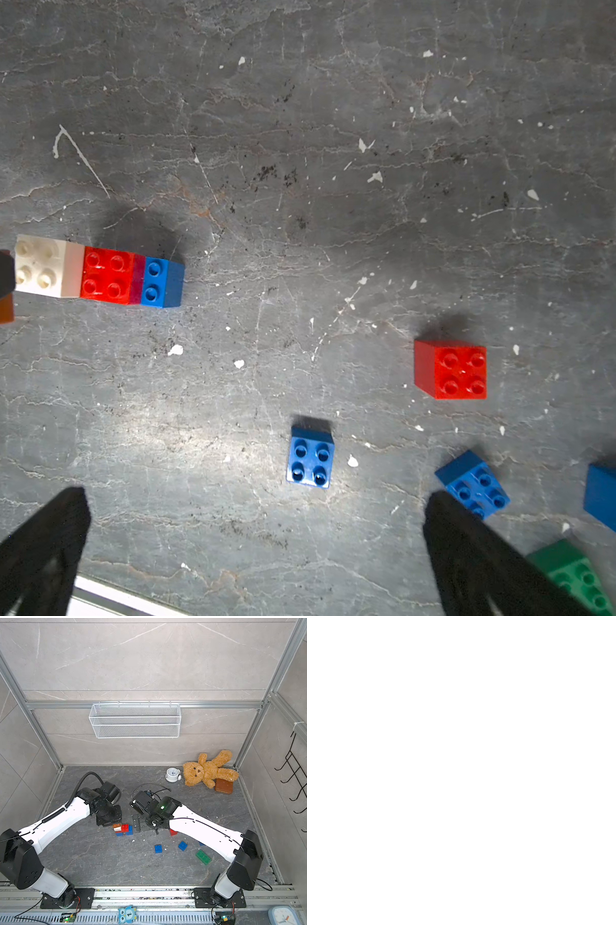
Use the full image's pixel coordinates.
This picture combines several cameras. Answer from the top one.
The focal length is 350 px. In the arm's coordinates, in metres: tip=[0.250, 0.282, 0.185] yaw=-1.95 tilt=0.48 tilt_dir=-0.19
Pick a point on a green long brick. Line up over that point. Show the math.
Green long brick: pixel (574, 579)
Going straight down, the gripper lands at: (285, 380)
Offset right in the picture ~ 0.201 m
Offset up in the picture ~ -0.119 m
Picture right, in the arm's axes = (cos(yaw), sin(yaw)) = (cos(-1.95), sin(-1.95)) = (-0.370, -0.929)
Picture up, in the arm's axes = (-sin(yaw), cos(yaw)) = (0.929, -0.370)
Move = offset right * picture right + offset up * picture up = 0.201 * (-0.370, -0.929) + (-0.119) * (0.929, -0.370) = (-0.185, -0.143) m
Goal = tip + move = (0.250, 0.282) + (-0.185, -0.143) = (0.065, 0.139) m
Distance to move = sqrt((-0.185)**2 + (-0.143)**2) = 0.234 m
Lined up before moving (within 0.02 m)? 0.234 >= 0.02, so no
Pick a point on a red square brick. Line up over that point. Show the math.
Red square brick: pixel (452, 371)
Going straight down, the gripper lands at: (285, 380)
Offset right in the picture ~ 0.108 m
Offset up in the picture ~ 0.016 m
Picture right, in the arm's axes = (cos(yaw), sin(yaw)) = (cos(-1.95), sin(-1.95)) = (-0.370, -0.929)
Picture up, in the arm's axes = (-sin(yaw), cos(yaw)) = (0.929, -0.370)
Move = offset right * picture right + offset up * picture up = 0.108 * (-0.370, -0.929) + 0.016 * (0.929, -0.370) = (-0.025, -0.106) m
Goal = tip + move = (0.250, 0.282) + (-0.025, -0.106) = (0.225, 0.176) m
Distance to move = sqrt((-0.025)**2 + (-0.106)**2) = 0.109 m
Lined up before moving (within 0.02 m)? 0.109 >= 0.02, so no
